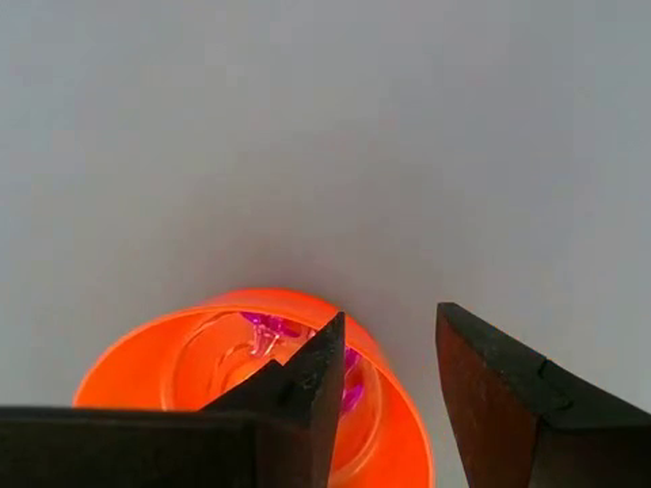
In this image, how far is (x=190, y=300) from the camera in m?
0.177

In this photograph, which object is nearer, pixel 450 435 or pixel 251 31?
pixel 251 31

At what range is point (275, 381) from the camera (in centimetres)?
6.6

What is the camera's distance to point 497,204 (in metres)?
0.158

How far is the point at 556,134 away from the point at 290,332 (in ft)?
0.398

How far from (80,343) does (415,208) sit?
0.487ft

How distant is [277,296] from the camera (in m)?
0.160

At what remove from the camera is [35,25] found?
0.509ft

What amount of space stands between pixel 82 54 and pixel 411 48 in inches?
4.53

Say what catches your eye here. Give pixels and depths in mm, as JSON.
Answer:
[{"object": "orange bowl", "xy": [172, 366], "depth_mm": 177}]

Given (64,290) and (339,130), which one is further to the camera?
(64,290)

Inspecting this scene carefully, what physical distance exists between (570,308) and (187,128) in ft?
0.522

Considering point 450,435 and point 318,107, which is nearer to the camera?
point 318,107

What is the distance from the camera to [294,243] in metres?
0.168

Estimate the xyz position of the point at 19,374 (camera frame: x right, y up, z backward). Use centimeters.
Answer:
(-13.2, -5.7, -19.2)

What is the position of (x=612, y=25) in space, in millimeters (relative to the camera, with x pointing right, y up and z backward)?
(95, 72, -141)

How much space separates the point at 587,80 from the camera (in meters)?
0.146

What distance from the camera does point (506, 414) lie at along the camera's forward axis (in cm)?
6.7
